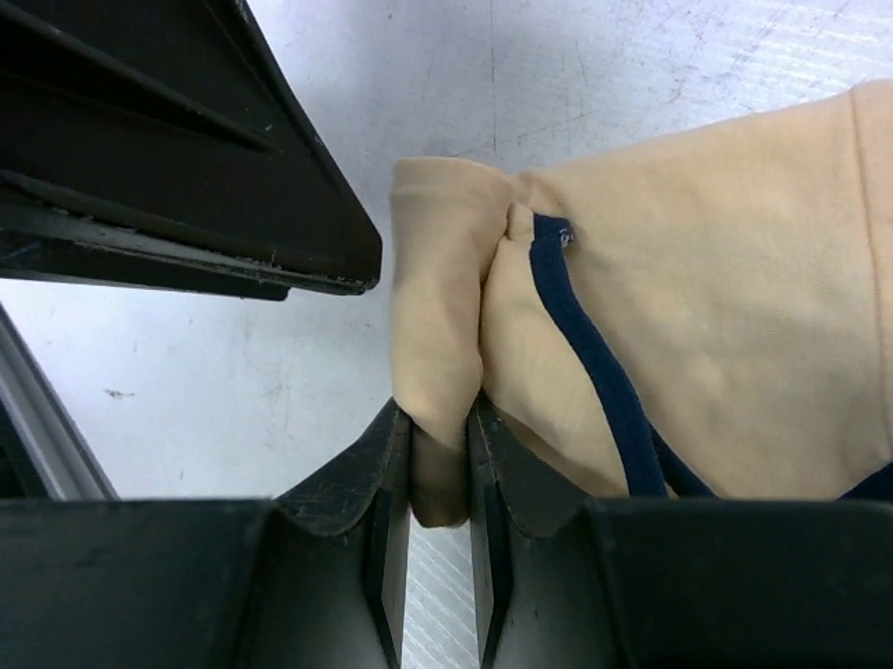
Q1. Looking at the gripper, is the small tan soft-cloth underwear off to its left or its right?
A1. right

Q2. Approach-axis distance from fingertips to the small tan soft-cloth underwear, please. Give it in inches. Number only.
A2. 0.3

